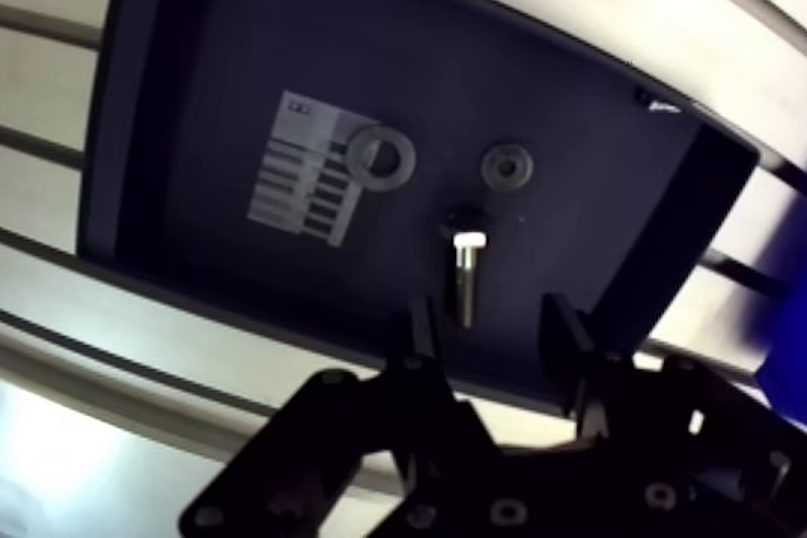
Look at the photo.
Prompt: So how far is the white label at <304, 184> from the flat washer at <381, 154>? Round it.
Response: 3 cm

Prompt: how wide the small nut at <511, 168> is? Round it.
Response: 2 cm

Prompt: dist the dark tray at <188, 136> to the small nut at <511, 168>?
[1] 7 cm [2] 11 cm [3] 18 cm [4] 30 cm
Response: 2

Prompt: What depth does the camera see the small nut at <511, 168> at?
[1] 34 cm [2] 19 cm
Response: 2

